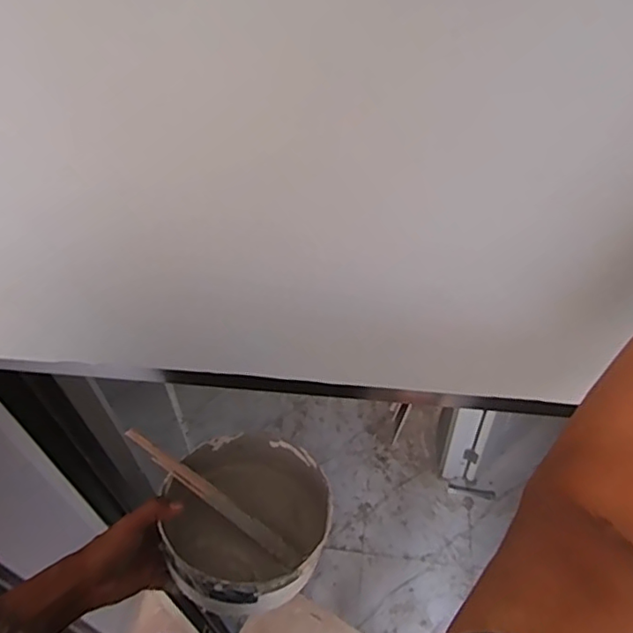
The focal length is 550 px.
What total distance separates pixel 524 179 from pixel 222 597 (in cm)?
46.1

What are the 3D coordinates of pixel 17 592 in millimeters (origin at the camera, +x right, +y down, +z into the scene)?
(-274, 253, 504)

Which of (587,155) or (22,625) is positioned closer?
(587,155)

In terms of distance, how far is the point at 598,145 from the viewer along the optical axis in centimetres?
33.1

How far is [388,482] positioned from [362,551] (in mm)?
338

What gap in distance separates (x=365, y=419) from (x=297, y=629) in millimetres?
1455

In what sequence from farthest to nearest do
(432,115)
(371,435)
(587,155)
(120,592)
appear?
(371,435) → (120,592) → (432,115) → (587,155)

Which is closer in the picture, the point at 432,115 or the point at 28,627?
the point at 432,115

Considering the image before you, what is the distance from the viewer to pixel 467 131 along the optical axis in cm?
37.2

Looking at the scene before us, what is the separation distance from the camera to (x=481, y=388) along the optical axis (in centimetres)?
43.1

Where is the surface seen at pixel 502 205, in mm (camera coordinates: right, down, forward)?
(128, -77, 381)

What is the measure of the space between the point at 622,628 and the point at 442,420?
2.509m

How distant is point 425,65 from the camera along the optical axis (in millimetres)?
357

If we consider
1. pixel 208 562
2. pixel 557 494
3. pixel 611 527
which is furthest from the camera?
pixel 208 562

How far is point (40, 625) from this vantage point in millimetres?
502

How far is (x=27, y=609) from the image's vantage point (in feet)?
1.634

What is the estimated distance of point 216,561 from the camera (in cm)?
60.7

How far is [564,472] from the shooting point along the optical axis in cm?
28.9

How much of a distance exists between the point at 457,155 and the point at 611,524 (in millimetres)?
247

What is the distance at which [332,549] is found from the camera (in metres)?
2.390

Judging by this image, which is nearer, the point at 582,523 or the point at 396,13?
the point at 582,523

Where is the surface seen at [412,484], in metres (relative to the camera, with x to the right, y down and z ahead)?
(0.441, 0.775, 2.542)

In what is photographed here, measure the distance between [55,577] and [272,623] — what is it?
3.231ft
